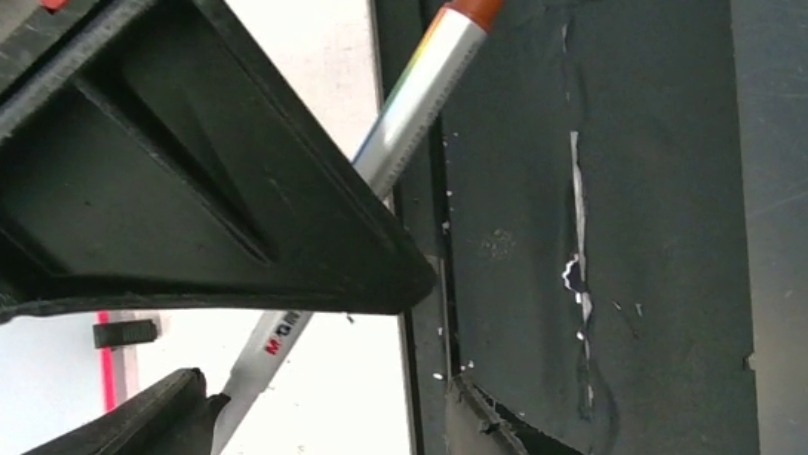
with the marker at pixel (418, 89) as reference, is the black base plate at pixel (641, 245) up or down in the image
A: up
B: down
B

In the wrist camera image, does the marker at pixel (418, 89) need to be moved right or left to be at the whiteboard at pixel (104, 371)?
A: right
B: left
B

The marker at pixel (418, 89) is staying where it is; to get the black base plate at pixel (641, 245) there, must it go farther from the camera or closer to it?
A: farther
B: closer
B

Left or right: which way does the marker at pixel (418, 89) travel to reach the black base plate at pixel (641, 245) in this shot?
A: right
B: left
A

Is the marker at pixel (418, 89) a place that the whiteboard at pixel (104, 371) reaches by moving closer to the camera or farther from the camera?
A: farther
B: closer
B

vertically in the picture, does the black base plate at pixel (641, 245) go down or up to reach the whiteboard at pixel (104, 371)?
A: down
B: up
A

